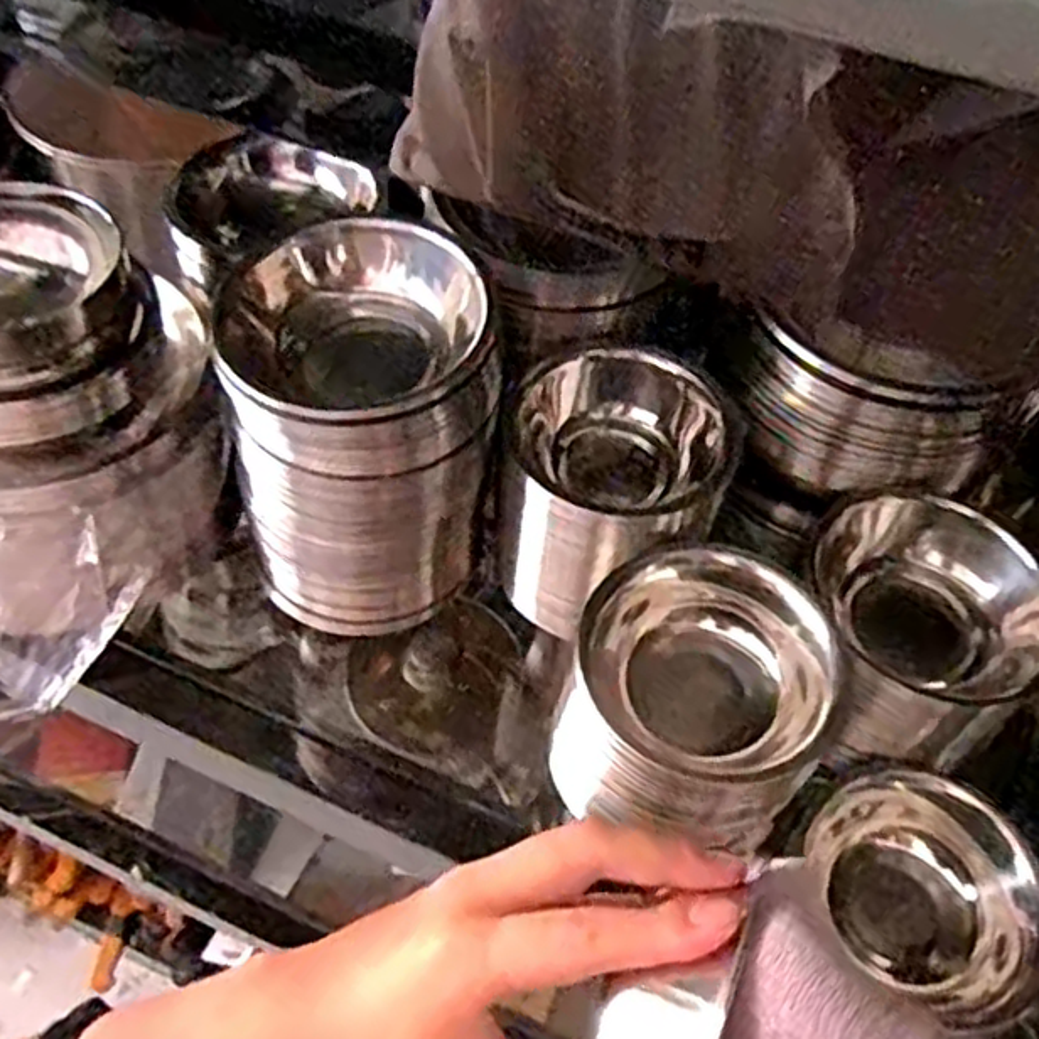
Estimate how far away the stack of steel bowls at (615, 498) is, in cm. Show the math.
Endpoints: (571, 352), (571, 640)
Physical size ≈ 16.3 cm
Size in the image = 640 − 352 = 288 px
Focal length ≈ 990 px
Depth = focal length × physical size ÷ size in the image = 990 × 16.3 ÷ 288 = 56.0 cm
